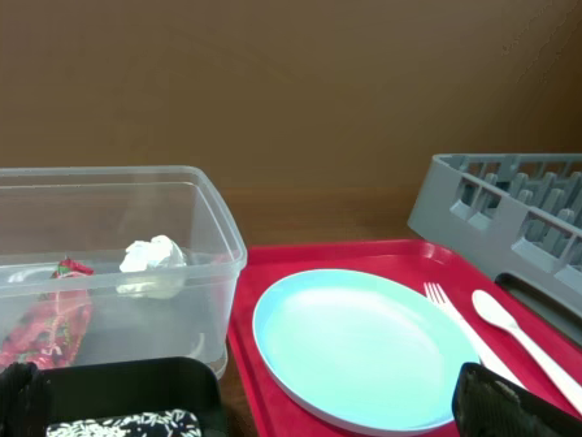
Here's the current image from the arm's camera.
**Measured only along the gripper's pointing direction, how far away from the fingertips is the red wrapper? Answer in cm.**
Estimated 12.9 centimeters.

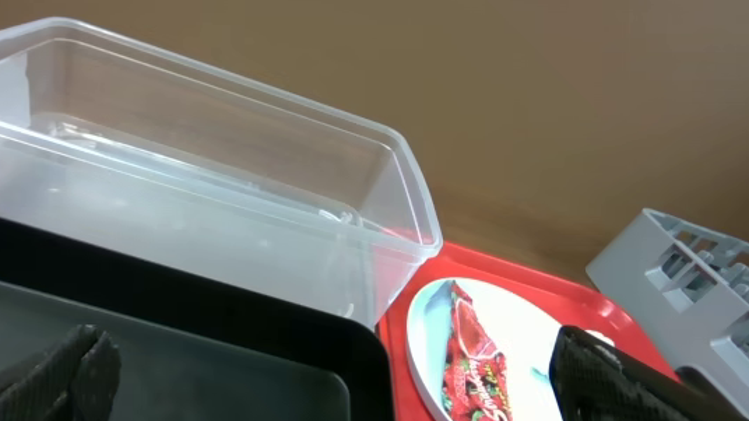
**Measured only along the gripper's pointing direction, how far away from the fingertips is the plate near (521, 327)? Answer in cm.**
Estimated 23.4 centimeters.

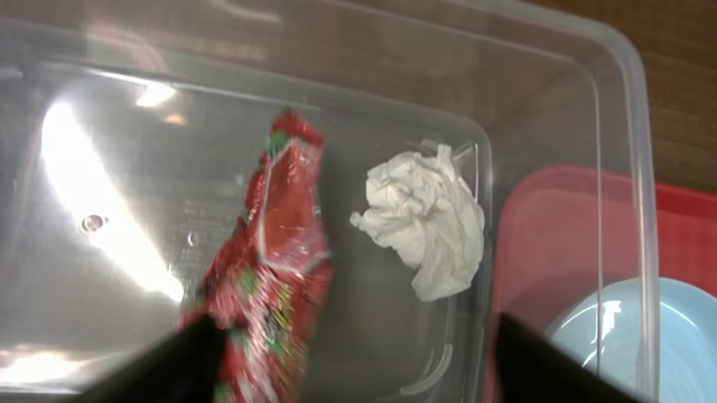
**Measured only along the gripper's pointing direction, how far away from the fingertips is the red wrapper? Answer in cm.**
Estimated 3.6 centimeters.

